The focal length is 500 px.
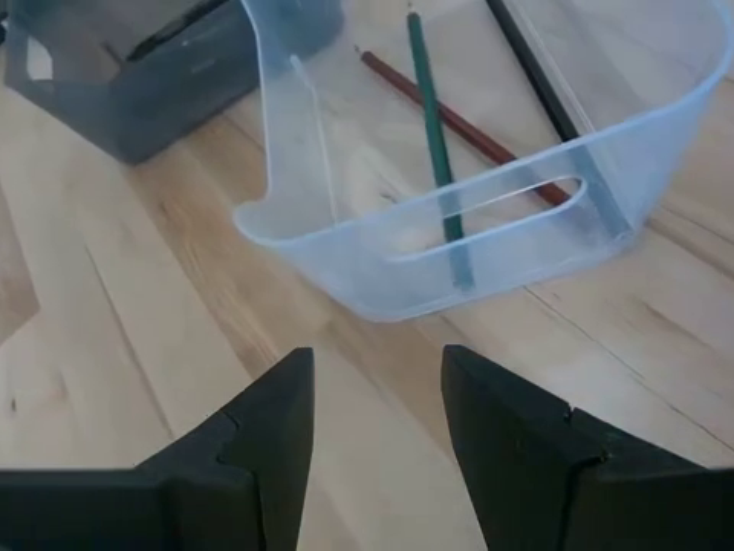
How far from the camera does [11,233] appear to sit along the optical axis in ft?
1.11

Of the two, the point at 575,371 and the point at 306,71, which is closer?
the point at 575,371

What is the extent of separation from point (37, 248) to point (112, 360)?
127 mm

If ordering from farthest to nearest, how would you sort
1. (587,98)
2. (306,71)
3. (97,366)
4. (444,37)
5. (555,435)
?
1. (306,71)
2. (444,37)
3. (97,366)
4. (587,98)
5. (555,435)

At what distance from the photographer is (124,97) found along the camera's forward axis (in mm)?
278

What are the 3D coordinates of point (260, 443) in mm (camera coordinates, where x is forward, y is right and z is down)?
(63, -14, 22)

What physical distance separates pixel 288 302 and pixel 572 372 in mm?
122

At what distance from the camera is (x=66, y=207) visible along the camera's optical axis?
328mm

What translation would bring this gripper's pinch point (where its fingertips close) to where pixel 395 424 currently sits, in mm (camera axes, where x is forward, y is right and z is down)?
(79, 8, 37)

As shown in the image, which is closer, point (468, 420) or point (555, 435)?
point (555, 435)

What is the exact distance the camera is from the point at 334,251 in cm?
14.5

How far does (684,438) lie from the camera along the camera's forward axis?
158 millimetres

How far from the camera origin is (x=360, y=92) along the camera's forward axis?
0.912 feet

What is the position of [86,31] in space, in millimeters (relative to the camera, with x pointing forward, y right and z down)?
(380, -225, -196)

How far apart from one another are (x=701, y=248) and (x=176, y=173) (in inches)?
10.63

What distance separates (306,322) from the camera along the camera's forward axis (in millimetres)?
222

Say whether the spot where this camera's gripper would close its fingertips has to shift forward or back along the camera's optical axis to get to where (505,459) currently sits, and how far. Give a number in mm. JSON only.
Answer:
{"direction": "back", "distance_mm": 32}

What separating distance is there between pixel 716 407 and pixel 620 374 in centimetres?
2.7

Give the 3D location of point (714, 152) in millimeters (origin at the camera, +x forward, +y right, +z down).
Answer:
(196, 131, -47)

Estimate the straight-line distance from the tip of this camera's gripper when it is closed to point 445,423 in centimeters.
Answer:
8.5

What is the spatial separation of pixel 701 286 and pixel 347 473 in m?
0.14

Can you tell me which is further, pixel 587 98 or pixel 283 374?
pixel 587 98

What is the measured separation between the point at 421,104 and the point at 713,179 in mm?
131

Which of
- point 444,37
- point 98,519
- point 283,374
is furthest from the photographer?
point 444,37

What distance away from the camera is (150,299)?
0.856ft

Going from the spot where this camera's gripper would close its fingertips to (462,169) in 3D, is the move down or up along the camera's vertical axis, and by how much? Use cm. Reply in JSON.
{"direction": "up", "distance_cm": 6.8}

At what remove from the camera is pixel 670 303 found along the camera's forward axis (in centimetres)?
17.7
